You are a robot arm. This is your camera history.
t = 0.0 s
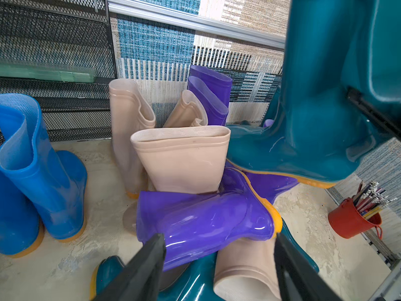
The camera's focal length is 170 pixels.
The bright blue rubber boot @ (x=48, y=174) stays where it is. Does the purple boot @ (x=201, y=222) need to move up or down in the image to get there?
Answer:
Up
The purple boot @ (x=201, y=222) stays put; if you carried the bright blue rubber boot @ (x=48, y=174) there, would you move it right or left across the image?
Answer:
Right
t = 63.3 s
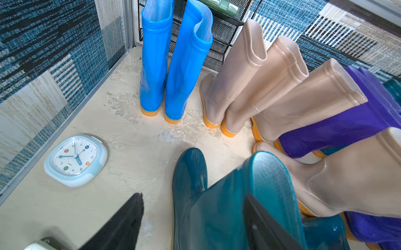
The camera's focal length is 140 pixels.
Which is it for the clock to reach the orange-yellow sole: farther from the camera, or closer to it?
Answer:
Farther
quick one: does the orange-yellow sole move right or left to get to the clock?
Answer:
Left
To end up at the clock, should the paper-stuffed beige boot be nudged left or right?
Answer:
Left
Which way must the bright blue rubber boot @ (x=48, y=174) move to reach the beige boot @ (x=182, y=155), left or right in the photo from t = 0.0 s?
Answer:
Right
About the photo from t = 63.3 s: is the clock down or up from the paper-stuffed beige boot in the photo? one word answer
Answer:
Down
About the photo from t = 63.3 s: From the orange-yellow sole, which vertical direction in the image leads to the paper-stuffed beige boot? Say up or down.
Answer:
Up
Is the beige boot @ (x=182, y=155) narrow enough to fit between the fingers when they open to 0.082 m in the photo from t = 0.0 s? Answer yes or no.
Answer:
No
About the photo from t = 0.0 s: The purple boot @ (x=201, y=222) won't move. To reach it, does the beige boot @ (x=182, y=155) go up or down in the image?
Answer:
Down
